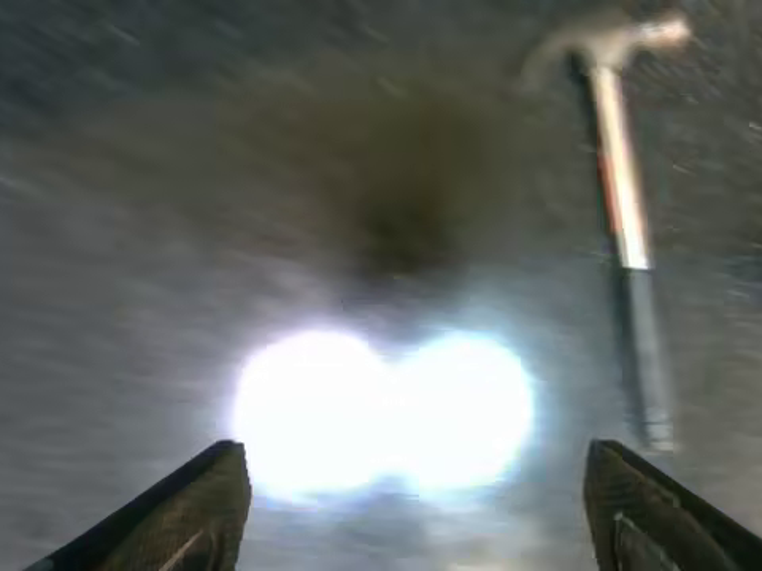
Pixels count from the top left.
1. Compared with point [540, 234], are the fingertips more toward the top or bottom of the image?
bottom
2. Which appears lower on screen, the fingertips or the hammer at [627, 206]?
the fingertips
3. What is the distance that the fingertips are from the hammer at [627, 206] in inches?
6.4
